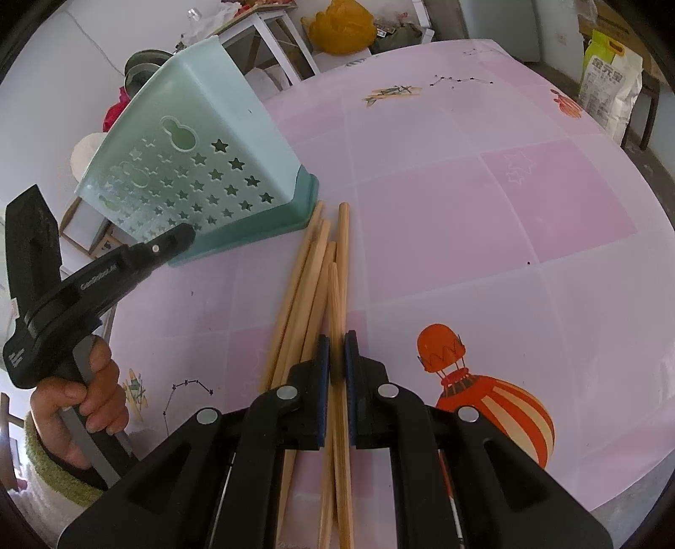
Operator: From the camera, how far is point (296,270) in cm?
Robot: approximately 15.9cm
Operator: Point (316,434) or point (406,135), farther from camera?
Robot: point (406,135)
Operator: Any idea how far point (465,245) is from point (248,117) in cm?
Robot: approximately 14.4cm
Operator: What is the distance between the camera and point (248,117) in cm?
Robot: approximately 12.6cm
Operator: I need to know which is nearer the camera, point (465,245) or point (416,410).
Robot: point (416,410)
